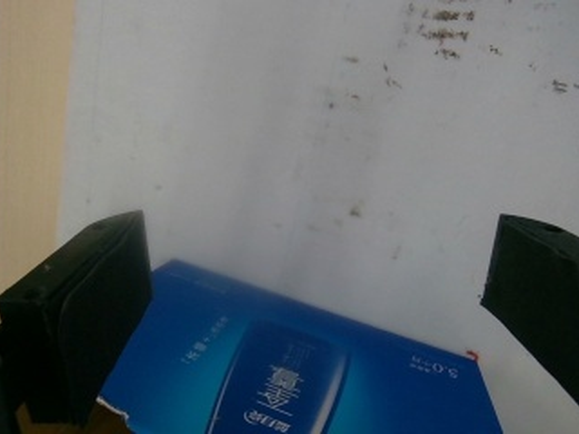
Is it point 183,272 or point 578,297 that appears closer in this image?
point 578,297

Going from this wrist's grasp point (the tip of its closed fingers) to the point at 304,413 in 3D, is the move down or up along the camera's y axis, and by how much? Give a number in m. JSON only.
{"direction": "down", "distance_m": 0.089}

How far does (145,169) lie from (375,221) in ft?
0.595

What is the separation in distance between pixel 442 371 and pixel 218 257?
0.588ft

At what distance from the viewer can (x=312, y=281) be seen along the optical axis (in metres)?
0.298

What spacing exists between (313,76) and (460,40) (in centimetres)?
9.2

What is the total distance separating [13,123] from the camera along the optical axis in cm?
34.7

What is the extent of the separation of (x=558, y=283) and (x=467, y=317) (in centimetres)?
22.7

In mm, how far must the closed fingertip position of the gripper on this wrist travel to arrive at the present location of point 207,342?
140

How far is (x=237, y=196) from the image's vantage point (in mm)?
296

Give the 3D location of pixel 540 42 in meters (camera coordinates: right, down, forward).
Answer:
(0.148, -0.103, 0.234)

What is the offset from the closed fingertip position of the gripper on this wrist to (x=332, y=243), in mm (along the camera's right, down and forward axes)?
(24, 12, 175)

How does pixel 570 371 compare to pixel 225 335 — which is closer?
pixel 570 371

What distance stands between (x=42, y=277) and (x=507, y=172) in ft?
0.867

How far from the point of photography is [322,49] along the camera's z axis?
0.260m

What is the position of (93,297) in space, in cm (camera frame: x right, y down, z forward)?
(-3.6, 1.5, 7.0)

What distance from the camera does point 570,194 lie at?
0.818ft

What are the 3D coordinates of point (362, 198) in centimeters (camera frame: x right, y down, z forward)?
(5.1, -1.3, 27.6)

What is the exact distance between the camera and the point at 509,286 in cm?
8.8

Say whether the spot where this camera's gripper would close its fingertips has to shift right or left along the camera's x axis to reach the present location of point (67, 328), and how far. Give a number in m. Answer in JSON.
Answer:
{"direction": "left", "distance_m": 0.043}

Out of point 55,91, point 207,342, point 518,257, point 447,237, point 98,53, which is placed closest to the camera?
point 518,257

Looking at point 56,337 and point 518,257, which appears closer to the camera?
point 56,337

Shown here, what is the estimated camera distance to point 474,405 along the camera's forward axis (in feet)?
0.763

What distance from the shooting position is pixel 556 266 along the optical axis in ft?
0.244

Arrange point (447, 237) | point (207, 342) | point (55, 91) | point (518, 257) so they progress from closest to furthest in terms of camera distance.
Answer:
point (518, 257) → point (207, 342) → point (447, 237) → point (55, 91)

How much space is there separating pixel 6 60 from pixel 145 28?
153 millimetres

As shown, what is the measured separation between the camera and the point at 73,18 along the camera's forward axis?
0.292 meters
